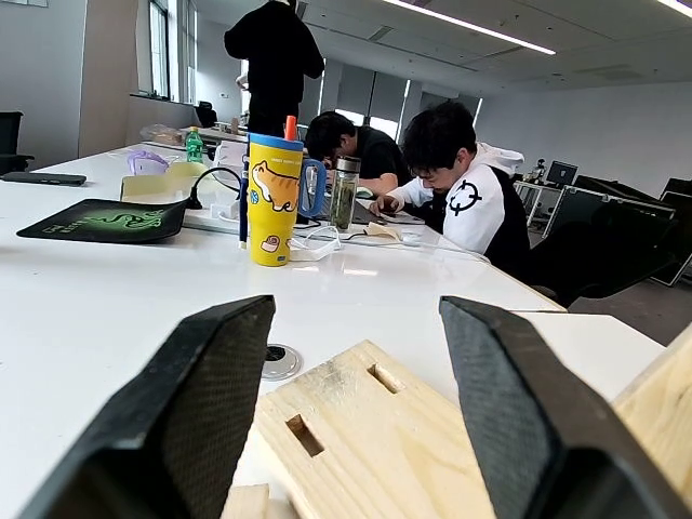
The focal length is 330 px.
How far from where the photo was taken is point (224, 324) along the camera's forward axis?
0.070 m

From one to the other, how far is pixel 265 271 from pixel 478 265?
52.9cm

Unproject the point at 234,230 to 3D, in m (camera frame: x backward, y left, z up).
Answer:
(-0.692, 0.252, 0.111)

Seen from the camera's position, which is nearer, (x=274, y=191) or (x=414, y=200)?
(x=274, y=191)

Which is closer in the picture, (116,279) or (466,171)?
(116,279)

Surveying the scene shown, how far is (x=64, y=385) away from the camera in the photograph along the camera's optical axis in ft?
0.874

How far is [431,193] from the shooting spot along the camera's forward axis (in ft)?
4.035

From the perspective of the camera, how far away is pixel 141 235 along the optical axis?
58.1cm

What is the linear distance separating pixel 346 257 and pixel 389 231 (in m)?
0.239

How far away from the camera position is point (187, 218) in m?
0.676

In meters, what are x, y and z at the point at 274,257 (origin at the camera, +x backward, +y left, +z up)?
(-0.568, 0.138, 0.044)

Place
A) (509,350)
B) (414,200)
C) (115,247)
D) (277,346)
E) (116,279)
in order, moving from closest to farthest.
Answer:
(509,350) < (277,346) < (116,279) < (115,247) < (414,200)

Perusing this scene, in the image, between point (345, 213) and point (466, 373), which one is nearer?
point (466, 373)

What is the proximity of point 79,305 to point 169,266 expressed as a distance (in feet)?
0.473

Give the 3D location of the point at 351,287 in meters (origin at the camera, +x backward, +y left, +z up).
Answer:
(-0.547, 0.002, -0.006)

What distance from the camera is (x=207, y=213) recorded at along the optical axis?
70.5 cm

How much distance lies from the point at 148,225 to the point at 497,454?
729mm

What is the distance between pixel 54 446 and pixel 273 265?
38.6cm

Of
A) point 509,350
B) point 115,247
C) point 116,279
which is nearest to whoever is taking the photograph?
point 509,350

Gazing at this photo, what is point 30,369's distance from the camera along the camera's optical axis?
0.904 feet

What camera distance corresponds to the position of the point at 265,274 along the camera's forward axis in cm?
53.8

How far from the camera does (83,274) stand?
0.438 m

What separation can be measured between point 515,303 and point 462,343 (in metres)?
0.594
